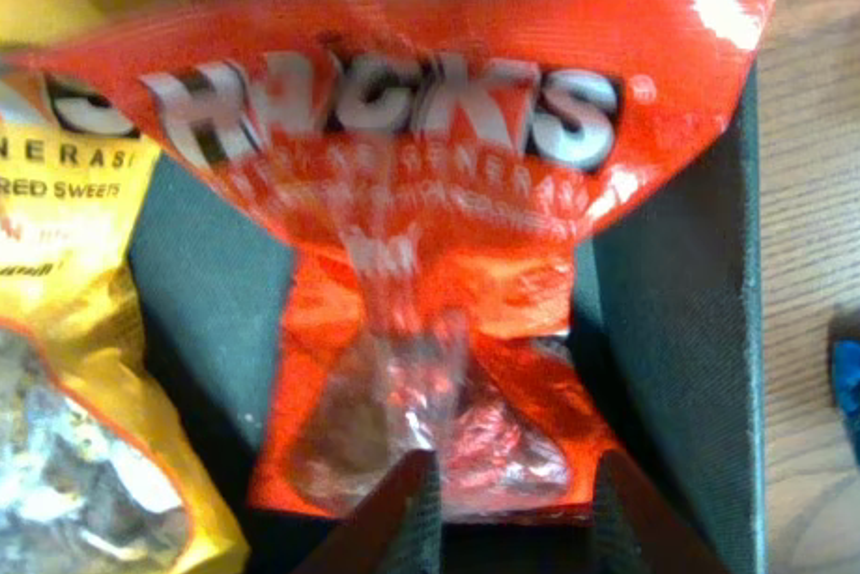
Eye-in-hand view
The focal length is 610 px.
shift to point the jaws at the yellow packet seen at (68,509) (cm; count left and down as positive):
[8.6, 2.2]
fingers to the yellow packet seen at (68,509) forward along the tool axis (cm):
1.4
